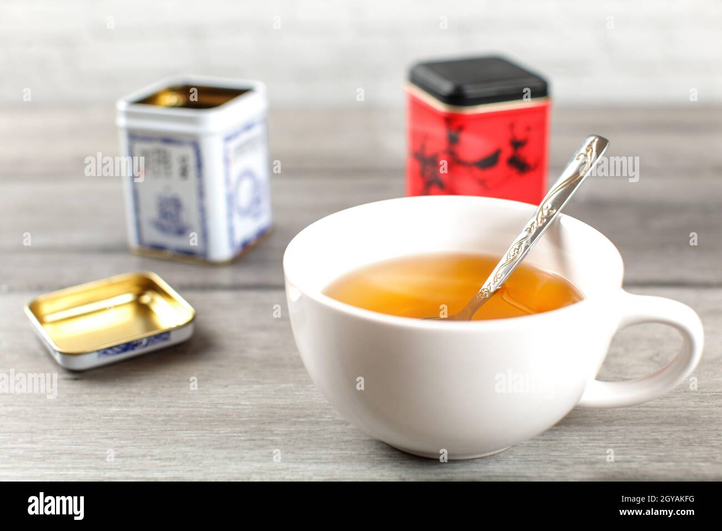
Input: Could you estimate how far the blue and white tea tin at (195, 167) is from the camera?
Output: 22.5 in
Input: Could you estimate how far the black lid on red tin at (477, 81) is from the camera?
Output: 22.7 in
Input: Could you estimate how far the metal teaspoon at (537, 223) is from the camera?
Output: 17.8 in
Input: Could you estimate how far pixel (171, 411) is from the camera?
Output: 18.1 in
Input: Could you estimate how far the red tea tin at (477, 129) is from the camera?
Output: 22.8 in
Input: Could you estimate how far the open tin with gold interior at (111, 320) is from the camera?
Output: 20.5 in
